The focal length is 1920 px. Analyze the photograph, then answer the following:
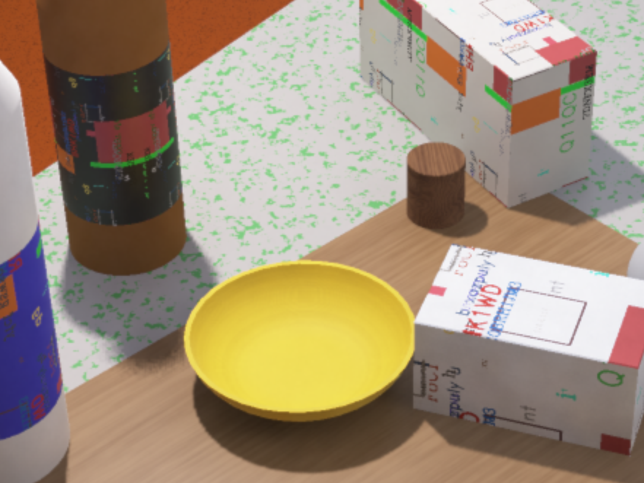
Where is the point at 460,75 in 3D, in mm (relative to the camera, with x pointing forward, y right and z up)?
(1249, 90, 108)

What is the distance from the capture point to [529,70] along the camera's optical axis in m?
1.20

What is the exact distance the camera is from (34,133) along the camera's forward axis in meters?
2.95

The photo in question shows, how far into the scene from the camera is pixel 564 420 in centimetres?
107.0

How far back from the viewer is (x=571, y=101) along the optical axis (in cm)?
123.0

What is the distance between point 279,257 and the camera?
1220mm

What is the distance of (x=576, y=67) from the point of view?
3.987ft

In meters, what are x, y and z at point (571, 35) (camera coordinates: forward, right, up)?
(1.231, 0.160, 0.132)

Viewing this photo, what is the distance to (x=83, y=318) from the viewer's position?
117.7 cm

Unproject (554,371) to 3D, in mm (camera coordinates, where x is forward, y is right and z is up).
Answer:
(1051, 127, -71)

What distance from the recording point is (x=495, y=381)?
3.510 ft

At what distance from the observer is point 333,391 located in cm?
111.2
